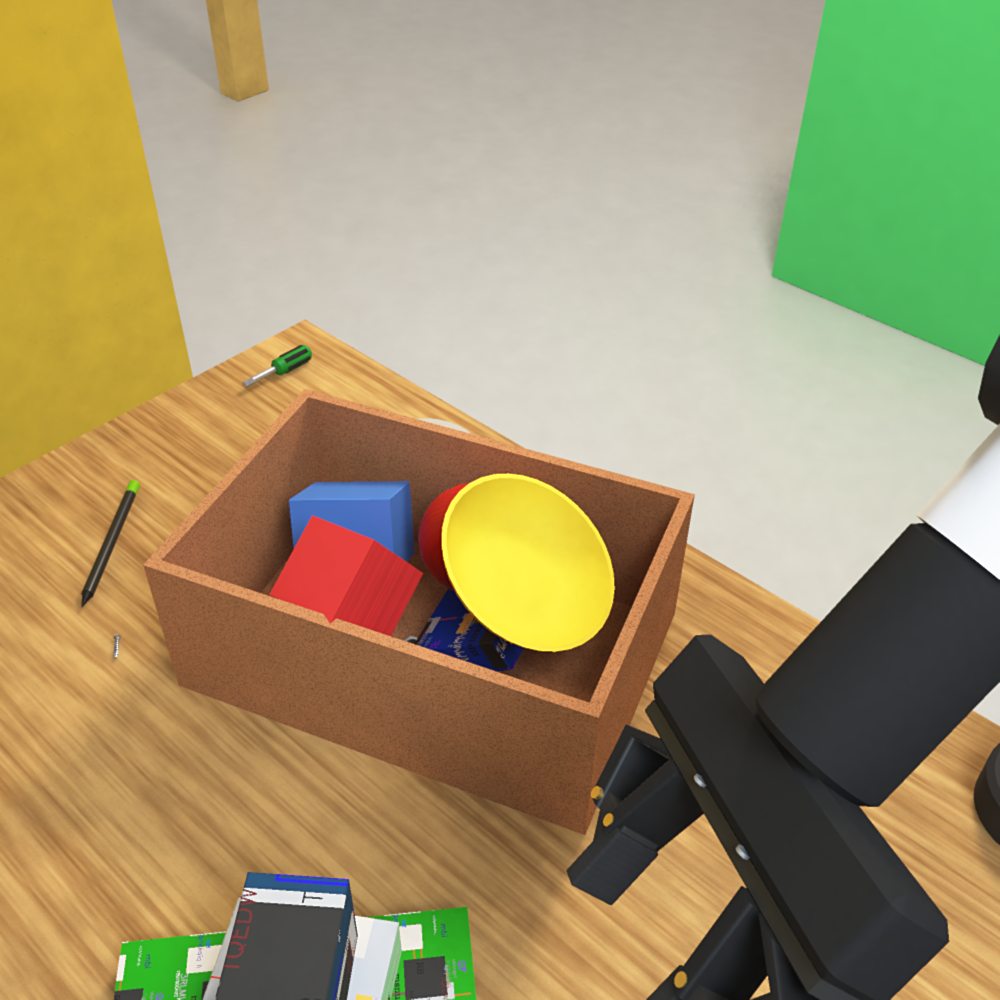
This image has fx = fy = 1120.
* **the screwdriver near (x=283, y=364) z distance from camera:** 104.0 centimetres
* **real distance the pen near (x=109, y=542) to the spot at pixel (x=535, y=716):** 41.0 centimetres
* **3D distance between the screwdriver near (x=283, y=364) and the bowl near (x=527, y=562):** 41.5 centimetres
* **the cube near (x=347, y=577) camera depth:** 67.2 centimetres
